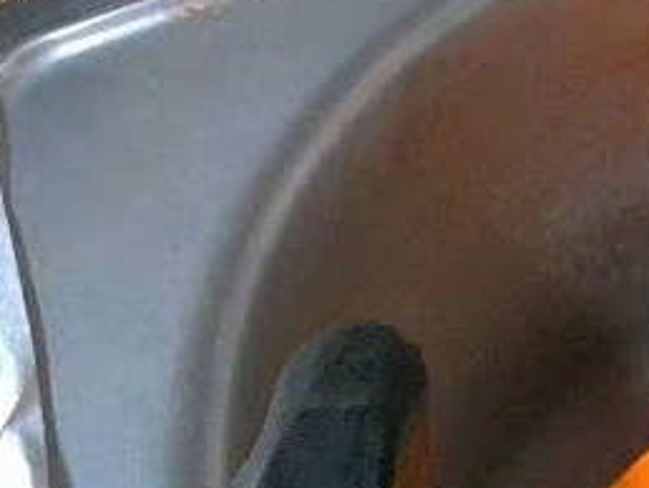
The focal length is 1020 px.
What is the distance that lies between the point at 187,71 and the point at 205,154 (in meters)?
0.022

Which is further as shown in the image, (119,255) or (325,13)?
(325,13)

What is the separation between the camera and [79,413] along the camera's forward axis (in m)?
0.138

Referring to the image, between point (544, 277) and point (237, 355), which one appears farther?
point (544, 277)

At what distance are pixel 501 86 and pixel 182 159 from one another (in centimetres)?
6.9

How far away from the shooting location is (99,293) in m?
0.154

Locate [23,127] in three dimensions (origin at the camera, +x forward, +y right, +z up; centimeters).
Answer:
(18.3, -5.1, 2.0)

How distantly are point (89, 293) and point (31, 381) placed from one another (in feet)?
0.057

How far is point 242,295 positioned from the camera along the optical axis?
157 millimetres

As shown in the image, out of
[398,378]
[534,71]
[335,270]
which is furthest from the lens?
[534,71]

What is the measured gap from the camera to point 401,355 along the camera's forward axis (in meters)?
0.094

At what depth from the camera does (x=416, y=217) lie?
0.648ft

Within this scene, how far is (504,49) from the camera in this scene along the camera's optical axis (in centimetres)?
20.1

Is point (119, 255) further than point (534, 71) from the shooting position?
No

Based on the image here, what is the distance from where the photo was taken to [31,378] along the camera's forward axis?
14.2 cm

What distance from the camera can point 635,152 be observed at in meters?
0.232

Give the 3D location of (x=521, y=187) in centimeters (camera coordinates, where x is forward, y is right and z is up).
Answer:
(21.8, 4.3, 1.3)

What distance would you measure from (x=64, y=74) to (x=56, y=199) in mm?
33

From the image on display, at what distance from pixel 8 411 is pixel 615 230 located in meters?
0.156

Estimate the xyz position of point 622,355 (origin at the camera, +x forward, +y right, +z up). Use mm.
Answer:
(251, 76, -28)

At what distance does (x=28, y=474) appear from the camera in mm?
130

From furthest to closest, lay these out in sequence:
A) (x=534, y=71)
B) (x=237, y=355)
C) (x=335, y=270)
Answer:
1. (x=534, y=71)
2. (x=335, y=270)
3. (x=237, y=355)

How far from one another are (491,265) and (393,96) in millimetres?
54
